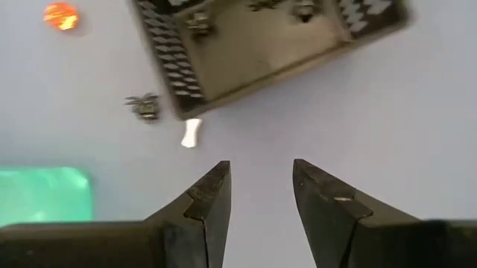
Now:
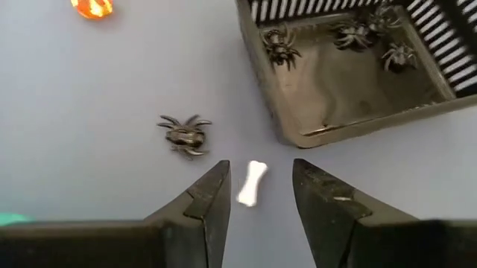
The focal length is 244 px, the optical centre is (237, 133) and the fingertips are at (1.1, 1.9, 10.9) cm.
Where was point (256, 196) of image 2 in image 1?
[195, 140]
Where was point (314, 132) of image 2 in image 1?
[221, 94]
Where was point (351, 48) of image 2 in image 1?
[266, 7]
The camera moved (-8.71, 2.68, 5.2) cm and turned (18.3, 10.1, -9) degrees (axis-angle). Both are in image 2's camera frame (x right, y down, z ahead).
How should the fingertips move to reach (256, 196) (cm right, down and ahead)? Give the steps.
In image 1: (195, 140)
Lens distortion: small
With the camera's turn undone = (195, 140) rotated by (-18.3, -10.1, 9) degrees = (137, 213)
Disparity in x = 137 − 256 = -119 px
Pixels from centre = 137 − 237 = -100 px
Depth = (focal length × move right − pixels from centre × move ahead) ÷ disparity = (244 × (-8.71) − (-100) × 5.2) ÷ (-119) = (-2125.24 − (-520)) ÷ (-119) = -1605.24 ÷ (-119) = 13.5 cm
Right of the camera = (x − centre x) × depth ÷ focal length = (256 − 237) × 13.5 ÷ 244 = 1.1 cm
Down from the camera = (y − centre y) × depth ÷ focal length = (196 − 133) × 13.5 ÷ 244 = 3.5 cm
From the fingertips = (right, down, depth) − fingertips = (1.1, 3.5, 13.5) − (1.1, 1.9, 10.9) = (0.0, 1.6, 2.6) cm
Between the fingers? no
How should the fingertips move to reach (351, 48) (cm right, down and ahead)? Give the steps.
In image 1: (266, 7)
Lens distortion: small
With the camera's turn undone = (266, 7) rotated by (-18.3, -10.1, 9) degrees = (233, 97)
Disparity in x = 233 − 351 = -118 px
Pixels from centre = 233 − 237 = -4 px
Depth = (focal length × move right − pixels from centre × move ahead) ÷ disparity = (244 × (-8.71) − (-4) × 5.2) ÷ (-118) = (-2125.24 − (-20.8)) ÷ (-118) = -2104.44 ÷ (-118) = 17.8 cm
Right of the camera ≈ 8.5 cm
Down from the camera ≈ -6.3 cm
From the fingertips = (right, down, depth) − fingertips = (8.5, -6.3, 17.8) − (1.1, 1.9, 10.9) = (7.4, -8.2, 6.9) cm
Between the fingers? no
